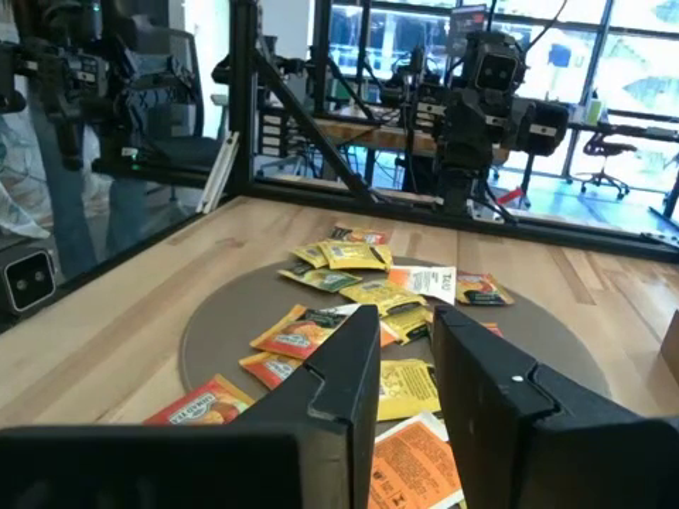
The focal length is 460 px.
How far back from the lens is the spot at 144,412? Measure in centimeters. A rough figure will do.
32
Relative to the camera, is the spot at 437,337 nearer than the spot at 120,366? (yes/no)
Yes.
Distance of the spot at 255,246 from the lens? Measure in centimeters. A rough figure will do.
60
